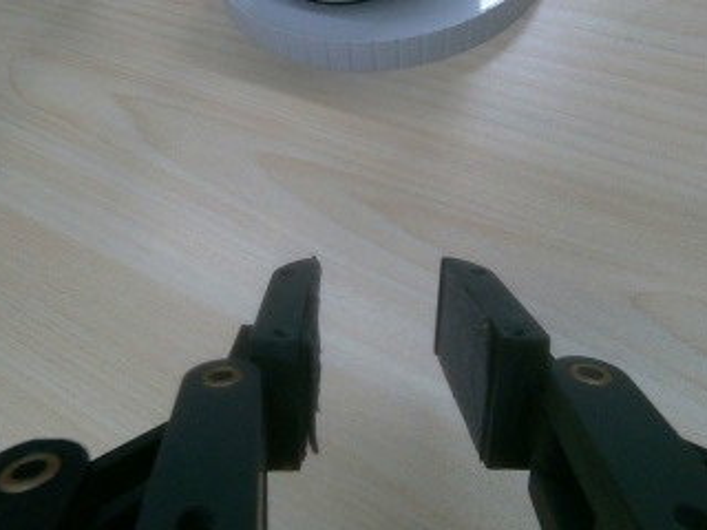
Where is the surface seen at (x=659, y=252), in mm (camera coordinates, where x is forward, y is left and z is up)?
(162, -101, 4)

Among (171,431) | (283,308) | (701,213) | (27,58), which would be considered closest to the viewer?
(171,431)

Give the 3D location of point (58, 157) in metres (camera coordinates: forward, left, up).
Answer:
(0.208, 0.131, 0.048)

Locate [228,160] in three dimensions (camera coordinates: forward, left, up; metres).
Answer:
(0.197, 0.052, 0.044)

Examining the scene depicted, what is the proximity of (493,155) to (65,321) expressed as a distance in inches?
6.79

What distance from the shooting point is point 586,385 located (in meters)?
0.068

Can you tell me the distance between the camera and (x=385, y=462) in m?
0.143

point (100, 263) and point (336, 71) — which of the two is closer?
point (100, 263)

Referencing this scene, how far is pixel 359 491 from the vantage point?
141 mm

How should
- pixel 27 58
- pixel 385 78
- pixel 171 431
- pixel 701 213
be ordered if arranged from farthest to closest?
pixel 27 58
pixel 385 78
pixel 701 213
pixel 171 431

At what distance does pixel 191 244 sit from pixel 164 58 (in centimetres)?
10.6

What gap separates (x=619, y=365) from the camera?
0.148 metres

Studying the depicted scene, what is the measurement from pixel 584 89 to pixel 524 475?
0.147m

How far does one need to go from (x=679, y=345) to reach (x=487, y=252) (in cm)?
6.3

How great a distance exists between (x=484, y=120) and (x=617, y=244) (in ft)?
0.223

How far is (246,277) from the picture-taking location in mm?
174

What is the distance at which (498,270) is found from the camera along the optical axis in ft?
0.541

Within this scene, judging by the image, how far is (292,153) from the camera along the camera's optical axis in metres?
0.195

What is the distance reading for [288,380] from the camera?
2.90 inches

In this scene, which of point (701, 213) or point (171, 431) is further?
point (701, 213)

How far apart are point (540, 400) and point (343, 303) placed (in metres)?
0.098

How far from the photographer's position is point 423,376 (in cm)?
15.3
